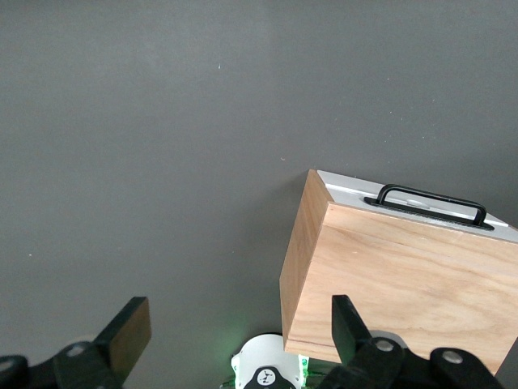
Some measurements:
* **fingertips → the handle at pixel (380, 202) (inches):** 14
